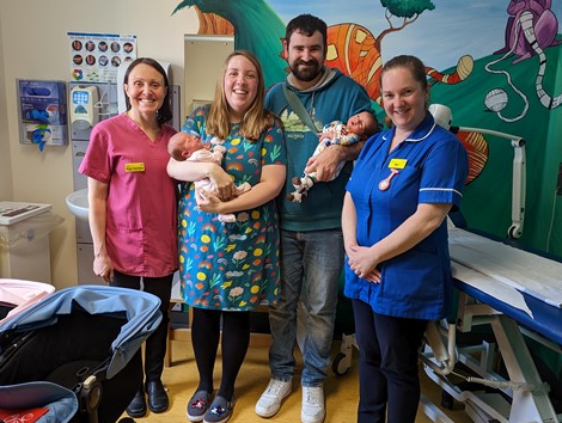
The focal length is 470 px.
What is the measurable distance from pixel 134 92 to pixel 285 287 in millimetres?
1021

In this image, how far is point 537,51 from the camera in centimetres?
258

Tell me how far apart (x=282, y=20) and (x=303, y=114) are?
1.00 metres

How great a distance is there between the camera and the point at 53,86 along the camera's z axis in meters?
2.73

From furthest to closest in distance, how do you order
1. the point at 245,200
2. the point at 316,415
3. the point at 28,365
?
the point at 316,415 → the point at 245,200 → the point at 28,365

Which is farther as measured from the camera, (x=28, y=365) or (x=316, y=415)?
(x=316, y=415)

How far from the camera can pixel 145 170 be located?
1.83 meters

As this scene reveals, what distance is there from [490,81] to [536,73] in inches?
9.1

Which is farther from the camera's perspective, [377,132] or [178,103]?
[178,103]

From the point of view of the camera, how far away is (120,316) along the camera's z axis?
1.52m

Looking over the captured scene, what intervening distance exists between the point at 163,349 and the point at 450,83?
2.09 m

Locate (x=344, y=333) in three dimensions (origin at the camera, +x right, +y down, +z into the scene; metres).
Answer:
(0.35, 0.67, 2.55)

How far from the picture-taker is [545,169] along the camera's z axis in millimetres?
2604

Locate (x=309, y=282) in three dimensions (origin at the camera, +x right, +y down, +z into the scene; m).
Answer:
(0.12, 0.31, 2.04)

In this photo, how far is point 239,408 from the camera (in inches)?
83.2

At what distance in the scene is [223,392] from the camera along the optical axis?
203 centimetres

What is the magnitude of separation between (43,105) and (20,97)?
16 cm

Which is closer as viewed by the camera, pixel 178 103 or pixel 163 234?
pixel 163 234

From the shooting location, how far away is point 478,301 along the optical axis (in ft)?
5.43

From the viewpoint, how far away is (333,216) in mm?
1946

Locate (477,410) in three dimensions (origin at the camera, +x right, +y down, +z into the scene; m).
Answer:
(0.76, 0.77, 1.82)

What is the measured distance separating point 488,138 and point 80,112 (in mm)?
2357

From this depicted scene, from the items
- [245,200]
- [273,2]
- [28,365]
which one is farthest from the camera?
[273,2]
